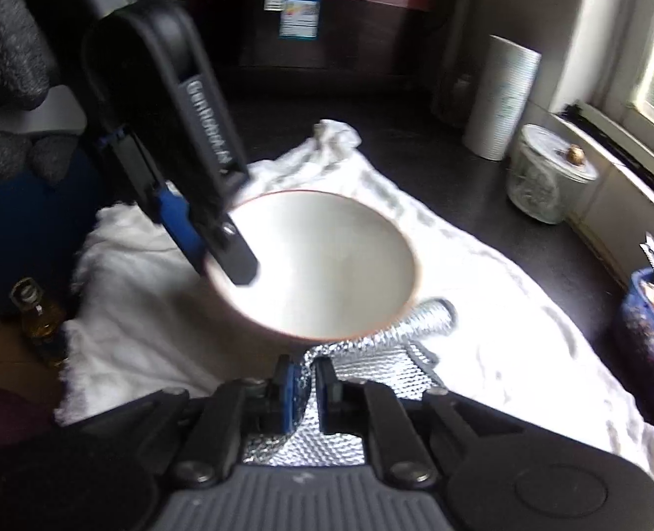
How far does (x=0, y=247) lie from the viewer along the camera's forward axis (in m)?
0.692

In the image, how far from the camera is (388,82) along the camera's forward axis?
52.5cm

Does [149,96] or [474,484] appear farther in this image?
[149,96]

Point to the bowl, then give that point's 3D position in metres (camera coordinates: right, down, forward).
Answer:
(319, 263), at (-0.004, -0.001, 0.202)

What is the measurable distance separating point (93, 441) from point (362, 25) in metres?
0.535

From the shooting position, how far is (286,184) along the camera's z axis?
332mm

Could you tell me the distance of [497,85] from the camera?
0.419 m

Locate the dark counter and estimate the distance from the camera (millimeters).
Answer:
[428, 149], 466 millimeters

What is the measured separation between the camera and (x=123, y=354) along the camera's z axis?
0.642ft

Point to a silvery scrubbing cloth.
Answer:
(354, 372)

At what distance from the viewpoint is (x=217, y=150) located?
12.9 cm

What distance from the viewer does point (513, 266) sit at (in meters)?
0.303

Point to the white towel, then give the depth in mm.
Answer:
(492, 322), 261 mm

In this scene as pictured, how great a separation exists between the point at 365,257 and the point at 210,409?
0.445ft

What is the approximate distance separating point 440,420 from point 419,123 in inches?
21.07

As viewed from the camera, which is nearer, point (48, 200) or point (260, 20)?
point (260, 20)

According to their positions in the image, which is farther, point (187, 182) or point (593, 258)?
point (593, 258)

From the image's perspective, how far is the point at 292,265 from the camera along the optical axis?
7.94 inches

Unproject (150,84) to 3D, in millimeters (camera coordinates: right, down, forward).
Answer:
(-58, -62, 103)

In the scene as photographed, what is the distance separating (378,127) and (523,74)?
8.78 inches

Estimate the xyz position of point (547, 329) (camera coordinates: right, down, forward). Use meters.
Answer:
(0.182, 0.051, 0.262)
